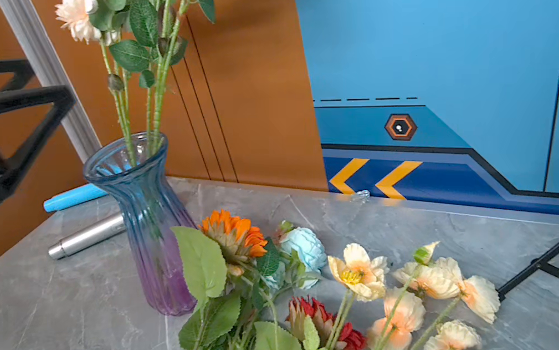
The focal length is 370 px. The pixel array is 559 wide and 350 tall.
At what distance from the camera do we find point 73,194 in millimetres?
815

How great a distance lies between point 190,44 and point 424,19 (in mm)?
388

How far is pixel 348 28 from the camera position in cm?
52.7

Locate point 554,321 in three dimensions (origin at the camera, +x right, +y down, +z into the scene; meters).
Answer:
(0.290, 0.143, 0.403)

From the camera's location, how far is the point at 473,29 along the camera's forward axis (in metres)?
0.46

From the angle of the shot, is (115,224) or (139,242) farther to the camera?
(115,224)

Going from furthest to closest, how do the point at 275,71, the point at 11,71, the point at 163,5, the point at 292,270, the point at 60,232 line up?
the point at 60,232 > the point at 275,71 > the point at 292,270 > the point at 163,5 > the point at 11,71

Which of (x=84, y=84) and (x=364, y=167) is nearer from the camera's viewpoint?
(x=364, y=167)

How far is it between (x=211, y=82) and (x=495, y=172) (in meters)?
0.49

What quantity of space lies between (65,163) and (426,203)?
81.5 cm

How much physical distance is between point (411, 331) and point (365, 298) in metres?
0.08

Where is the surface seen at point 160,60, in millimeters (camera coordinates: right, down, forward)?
(-134, -121, 415)

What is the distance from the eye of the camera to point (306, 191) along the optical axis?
0.71 metres

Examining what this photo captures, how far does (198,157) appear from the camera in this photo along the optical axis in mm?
810

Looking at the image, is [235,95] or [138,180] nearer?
[138,180]

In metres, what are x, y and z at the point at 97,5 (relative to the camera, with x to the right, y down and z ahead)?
(-0.218, -0.189, 0.435)

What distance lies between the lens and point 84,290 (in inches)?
23.76

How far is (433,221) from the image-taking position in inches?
22.23

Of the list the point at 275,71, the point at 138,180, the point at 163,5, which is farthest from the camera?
the point at 275,71

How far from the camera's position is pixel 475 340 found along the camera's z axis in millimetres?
383

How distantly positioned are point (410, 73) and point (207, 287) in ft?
1.25

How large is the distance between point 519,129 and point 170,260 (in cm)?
49.1

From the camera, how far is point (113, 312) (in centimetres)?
55.2
